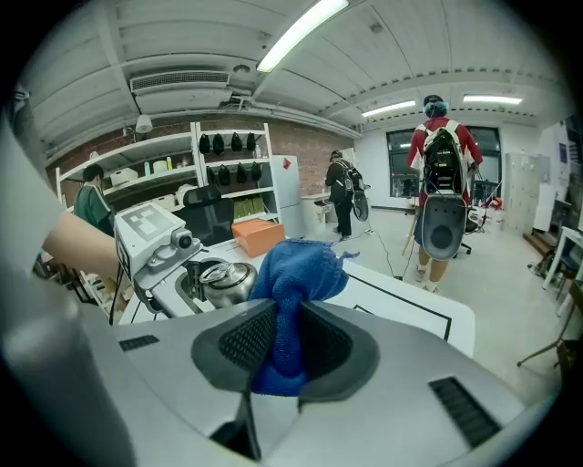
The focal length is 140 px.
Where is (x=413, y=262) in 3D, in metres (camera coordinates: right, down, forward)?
(1.580, 0.396, 1.404)

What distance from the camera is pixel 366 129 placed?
3798 millimetres

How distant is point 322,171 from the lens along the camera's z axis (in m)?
3.671

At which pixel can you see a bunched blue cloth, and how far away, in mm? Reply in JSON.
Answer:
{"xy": [293, 291], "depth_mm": 96}

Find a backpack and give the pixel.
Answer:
(441, 181)

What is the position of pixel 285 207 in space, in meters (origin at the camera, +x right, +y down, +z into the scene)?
(-0.081, -0.414, 2.347)

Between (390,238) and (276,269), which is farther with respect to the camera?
(390,238)

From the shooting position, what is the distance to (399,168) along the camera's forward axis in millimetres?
3656

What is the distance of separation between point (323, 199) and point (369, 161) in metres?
3.066

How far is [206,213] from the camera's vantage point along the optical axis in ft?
3.740

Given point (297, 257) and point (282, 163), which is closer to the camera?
point (297, 257)

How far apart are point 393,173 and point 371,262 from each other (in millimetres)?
4072

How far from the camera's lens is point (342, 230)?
97.63 inches

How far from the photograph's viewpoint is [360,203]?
6.879ft

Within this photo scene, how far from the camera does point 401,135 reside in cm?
320.8

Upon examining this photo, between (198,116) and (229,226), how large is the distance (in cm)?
232.7

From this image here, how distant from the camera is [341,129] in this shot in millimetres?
3447

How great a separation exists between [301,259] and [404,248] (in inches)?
94.08

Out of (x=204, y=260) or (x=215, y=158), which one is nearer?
(x=204, y=260)
